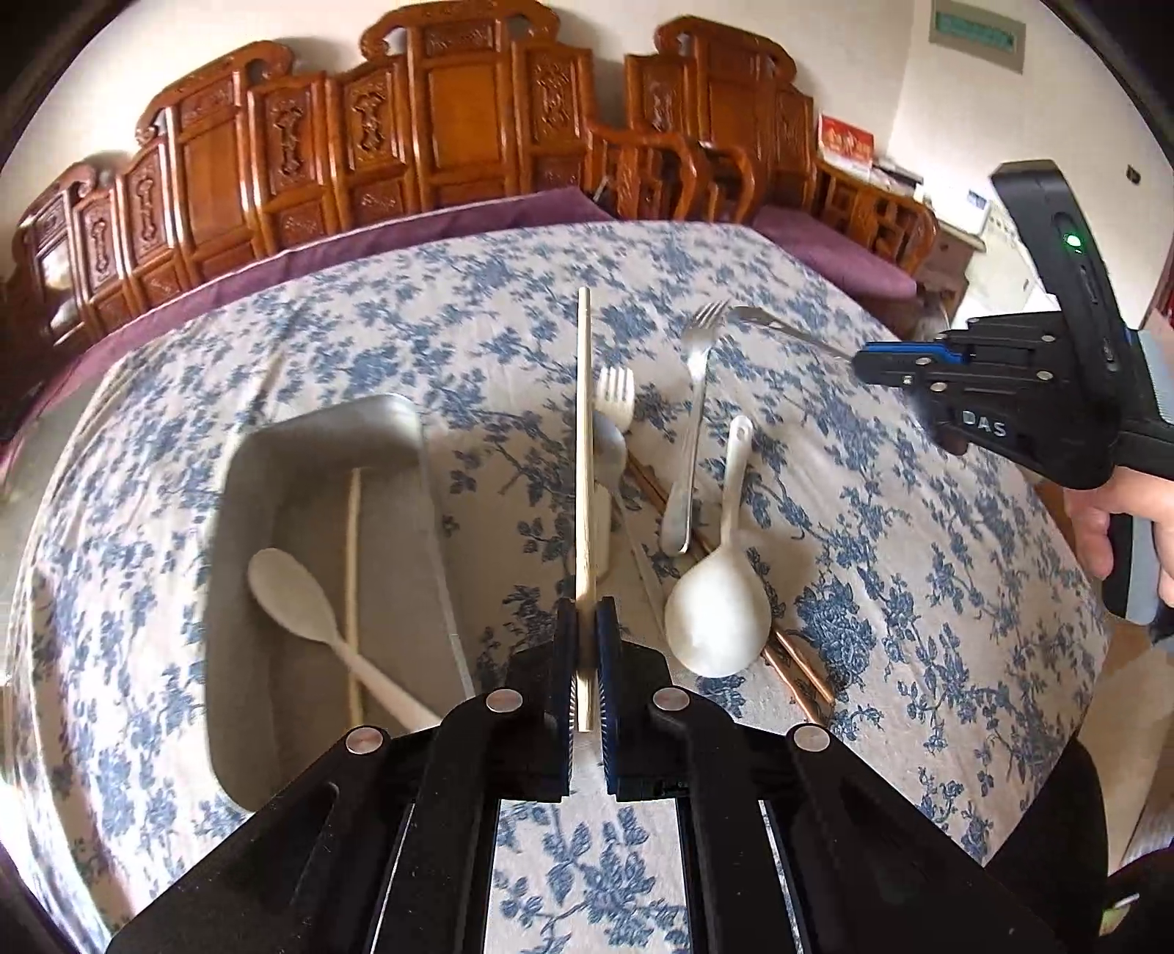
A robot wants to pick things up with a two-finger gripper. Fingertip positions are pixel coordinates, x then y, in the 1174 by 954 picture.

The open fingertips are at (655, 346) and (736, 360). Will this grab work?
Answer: Yes

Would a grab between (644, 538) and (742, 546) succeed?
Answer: No

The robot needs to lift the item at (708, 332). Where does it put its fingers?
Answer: [[654, 363], [729, 379]]

